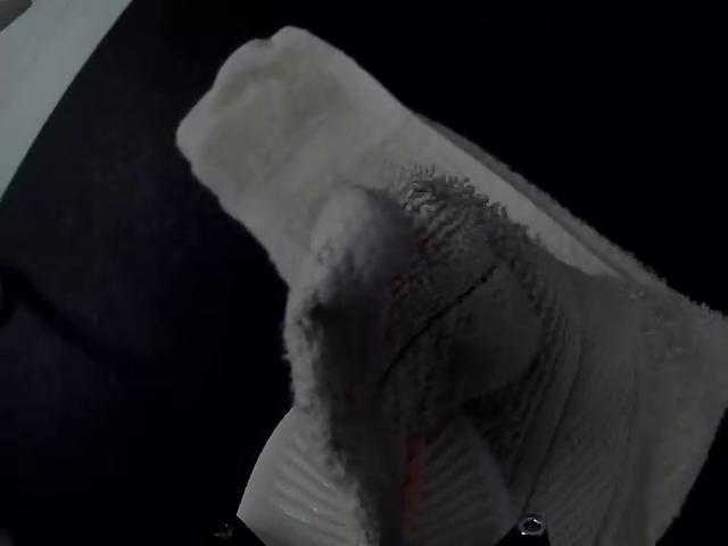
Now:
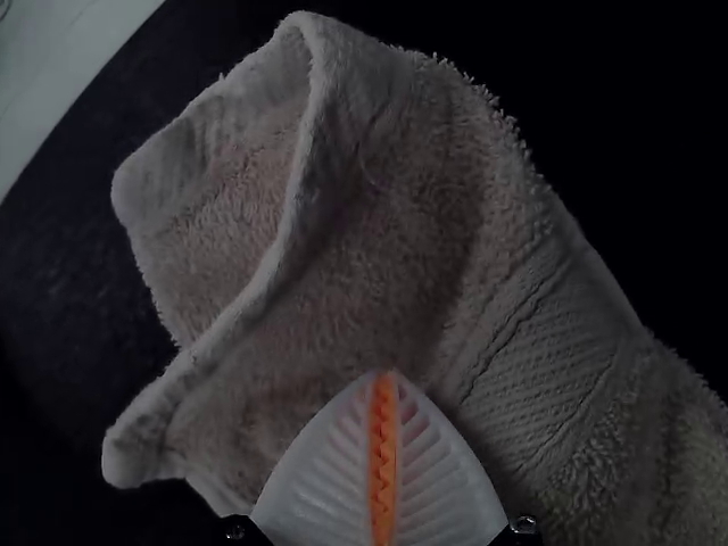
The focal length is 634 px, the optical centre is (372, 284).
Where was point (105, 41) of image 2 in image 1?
[76, 55]
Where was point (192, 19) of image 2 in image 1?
[145, 26]
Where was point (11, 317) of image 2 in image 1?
[33, 251]
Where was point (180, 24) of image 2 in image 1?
[136, 31]
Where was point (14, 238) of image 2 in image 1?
[27, 200]
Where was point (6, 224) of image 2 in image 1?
[17, 195]
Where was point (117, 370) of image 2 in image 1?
[123, 242]
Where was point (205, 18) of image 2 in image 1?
[154, 23]
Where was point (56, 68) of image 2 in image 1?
[36, 84]
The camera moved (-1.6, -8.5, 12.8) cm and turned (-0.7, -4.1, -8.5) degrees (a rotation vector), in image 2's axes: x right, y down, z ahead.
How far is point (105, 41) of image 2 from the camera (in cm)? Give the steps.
Same point in image 1: (76, 55)
Lens distortion: too large to triangulate
Depth ≈ 38.7 cm
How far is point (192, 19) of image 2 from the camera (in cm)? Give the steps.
Same point in image 1: (145, 26)
Lens distortion: too large to triangulate
Depth ≈ 30.9 cm
